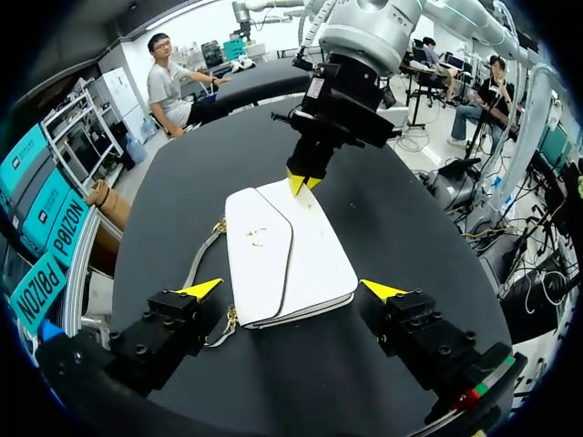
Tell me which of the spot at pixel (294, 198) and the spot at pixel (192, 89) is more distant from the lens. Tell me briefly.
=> The spot at pixel (192, 89), by depth.
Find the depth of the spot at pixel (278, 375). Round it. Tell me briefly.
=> Estimated at 0.18 m.
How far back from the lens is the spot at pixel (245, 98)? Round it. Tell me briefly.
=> Looks like 0.94 m.
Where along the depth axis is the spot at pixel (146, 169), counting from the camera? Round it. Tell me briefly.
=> Maybe 2.36 m.
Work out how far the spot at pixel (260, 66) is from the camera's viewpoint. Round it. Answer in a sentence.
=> It's roughly 1.44 m from the lens.
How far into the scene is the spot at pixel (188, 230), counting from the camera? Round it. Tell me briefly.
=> Depth: 0.34 m.
